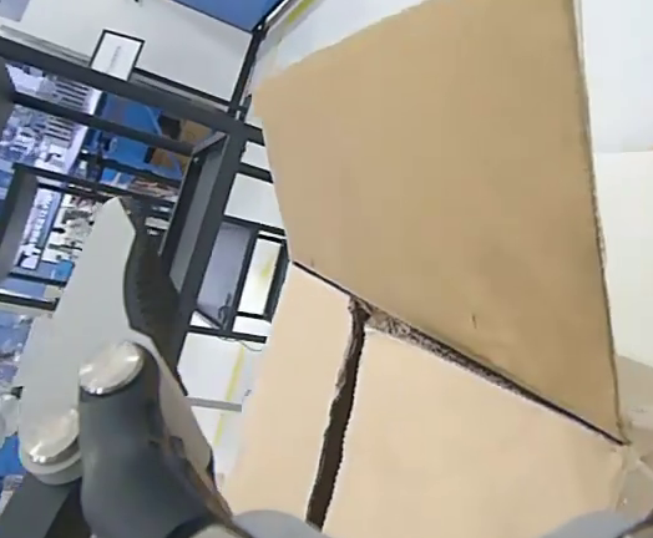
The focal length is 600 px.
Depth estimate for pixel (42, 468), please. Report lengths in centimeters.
9.4 cm from the camera.

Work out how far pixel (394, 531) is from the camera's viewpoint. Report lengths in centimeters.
The camera is 21.5 cm from pixel (394, 531).

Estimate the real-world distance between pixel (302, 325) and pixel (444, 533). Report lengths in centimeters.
Roughly 18.6 cm.

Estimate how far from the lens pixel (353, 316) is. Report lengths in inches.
11.9 in from the camera.

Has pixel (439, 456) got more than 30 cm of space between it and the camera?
Nope

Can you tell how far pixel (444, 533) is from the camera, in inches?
7.6 in from the camera.

